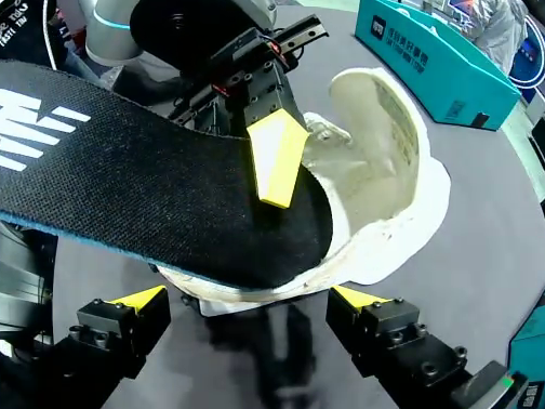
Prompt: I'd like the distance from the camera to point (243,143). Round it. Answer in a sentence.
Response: It's about 4 inches away.

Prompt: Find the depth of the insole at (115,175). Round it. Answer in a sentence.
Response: The camera is 2 inches from the insole at (115,175).

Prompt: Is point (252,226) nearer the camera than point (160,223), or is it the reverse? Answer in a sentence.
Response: Pretty sure it's point (160,223).

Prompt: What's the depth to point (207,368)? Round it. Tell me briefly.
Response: 6 inches from the camera.

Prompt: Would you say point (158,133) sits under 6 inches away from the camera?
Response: yes

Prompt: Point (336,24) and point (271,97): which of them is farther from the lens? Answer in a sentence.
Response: That would be point (336,24).

